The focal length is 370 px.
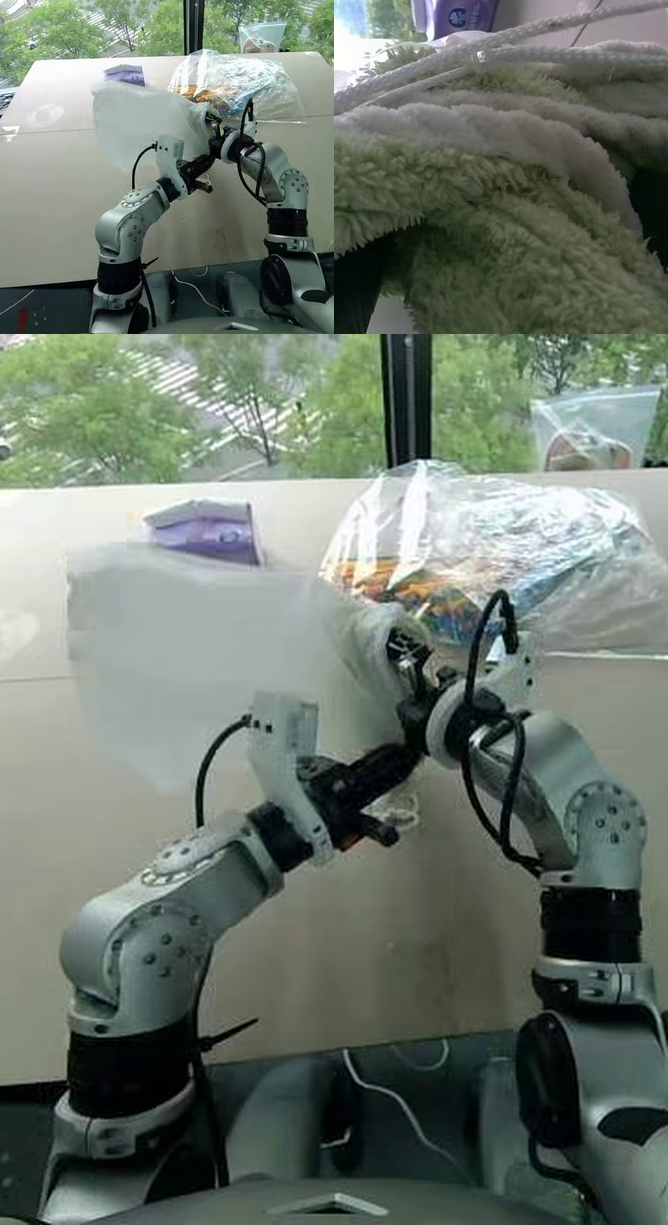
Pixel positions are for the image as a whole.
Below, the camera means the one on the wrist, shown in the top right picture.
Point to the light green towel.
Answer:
[488,231]

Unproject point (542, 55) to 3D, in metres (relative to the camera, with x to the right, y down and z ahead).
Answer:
(0.009, -0.023, 0.077)

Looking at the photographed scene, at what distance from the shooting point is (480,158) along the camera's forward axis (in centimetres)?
6.5

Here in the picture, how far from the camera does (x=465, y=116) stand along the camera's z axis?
0.067 metres

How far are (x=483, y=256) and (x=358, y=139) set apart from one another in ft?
0.095

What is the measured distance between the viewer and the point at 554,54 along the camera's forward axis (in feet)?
0.256

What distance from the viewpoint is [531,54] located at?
0.075 metres

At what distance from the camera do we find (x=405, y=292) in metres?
0.068

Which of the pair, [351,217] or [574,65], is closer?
[351,217]

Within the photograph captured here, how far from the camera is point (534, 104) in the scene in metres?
0.077

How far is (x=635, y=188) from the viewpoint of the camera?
0.290 feet

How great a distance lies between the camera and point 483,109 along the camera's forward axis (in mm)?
69

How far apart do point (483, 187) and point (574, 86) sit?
0.039 metres

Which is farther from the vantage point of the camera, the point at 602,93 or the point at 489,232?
the point at 602,93

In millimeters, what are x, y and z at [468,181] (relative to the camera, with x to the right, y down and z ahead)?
(-6, 2, 62)

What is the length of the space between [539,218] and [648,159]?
0.117 feet
